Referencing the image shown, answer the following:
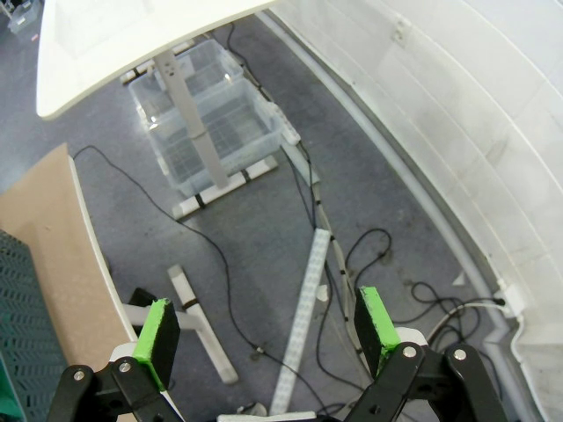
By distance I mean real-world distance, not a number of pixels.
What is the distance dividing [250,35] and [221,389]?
1.866 m

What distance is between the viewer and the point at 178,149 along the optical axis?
4.749ft

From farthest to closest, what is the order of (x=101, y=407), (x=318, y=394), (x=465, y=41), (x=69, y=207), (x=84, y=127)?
1. (x=84, y=127)
2. (x=318, y=394)
3. (x=465, y=41)
4. (x=69, y=207)
5. (x=101, y=407)

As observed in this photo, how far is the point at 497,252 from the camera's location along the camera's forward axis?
3.354 feet

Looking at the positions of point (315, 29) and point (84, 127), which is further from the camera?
point (84, 127)

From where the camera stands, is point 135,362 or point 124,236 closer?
point 135,362

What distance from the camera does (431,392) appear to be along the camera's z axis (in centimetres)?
8.6

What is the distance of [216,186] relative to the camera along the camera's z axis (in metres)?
1.354

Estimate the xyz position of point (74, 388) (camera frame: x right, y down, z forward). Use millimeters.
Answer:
(-62, 51, 72)

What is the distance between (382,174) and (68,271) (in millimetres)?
1254

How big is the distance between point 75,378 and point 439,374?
11.4 centimetres

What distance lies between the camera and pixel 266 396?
3.554 ft

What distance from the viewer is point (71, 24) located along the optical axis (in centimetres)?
60.2

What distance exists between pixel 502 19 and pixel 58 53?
3.563 feet

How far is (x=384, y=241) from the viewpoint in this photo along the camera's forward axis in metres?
1.254

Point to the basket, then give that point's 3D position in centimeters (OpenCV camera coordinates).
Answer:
(18, 334), at (-31.8, 14.0, 27.4)

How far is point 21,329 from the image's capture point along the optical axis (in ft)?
0.941

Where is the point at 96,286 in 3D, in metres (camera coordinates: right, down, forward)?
(-0.243, 0.089, 0.369)
